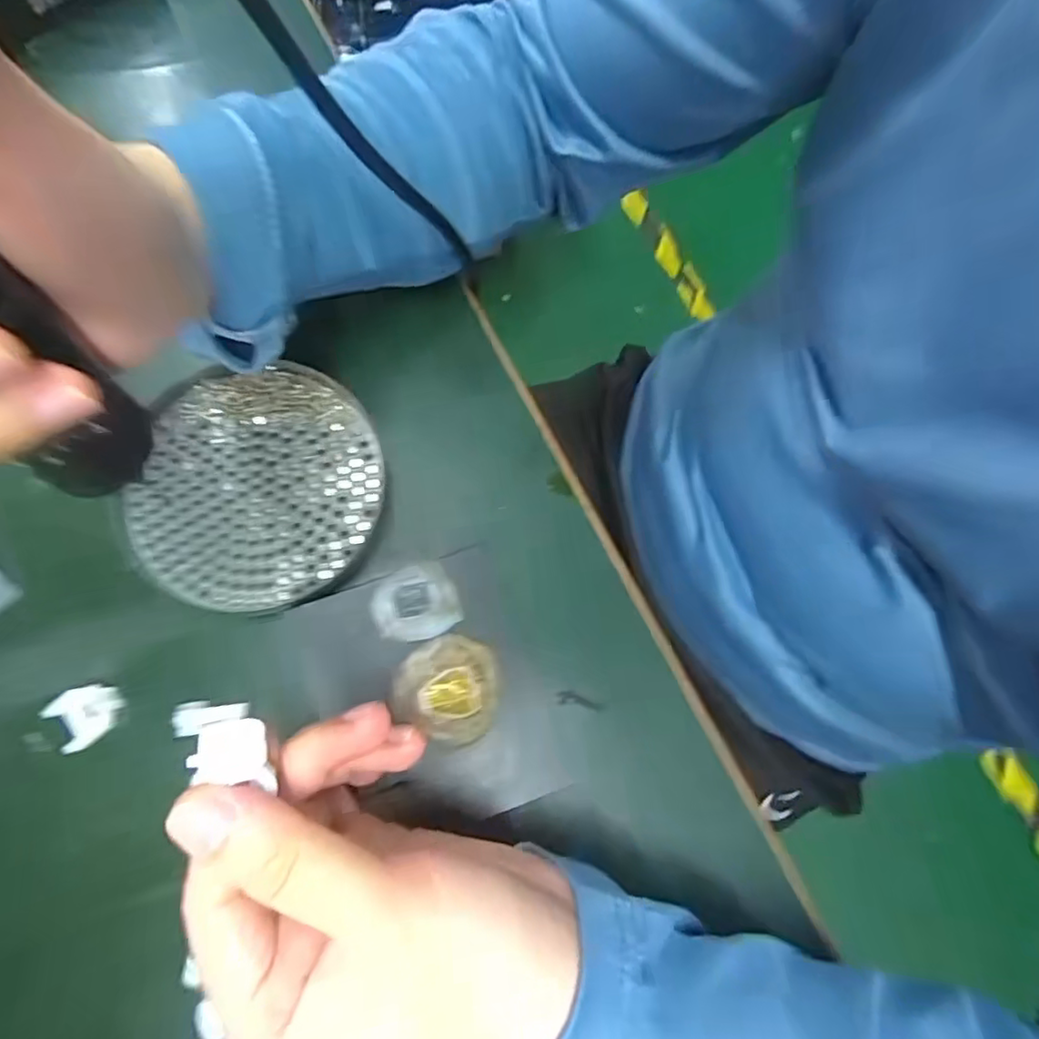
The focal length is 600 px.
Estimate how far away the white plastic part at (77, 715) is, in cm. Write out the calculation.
Edges: (61, 745), (125, 706)
True size ≈ 3.2 cm
Size in pixels = √((125 - 61)² + (745 - 706)²) = 75 px
Distance from the camera = focal length · true size / size in pixels = 600 · 3.2 / 75 = 25.6 cm
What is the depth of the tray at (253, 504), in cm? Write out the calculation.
Edges: (121, 494), (386, 494)
True size ≈ 12.0 cm
Size in pixels = 386 - 121 = 265 px
Distance from the camera = focal length · true size / size in pixels = 600 · 12.0 / 265 = 27.2 cm
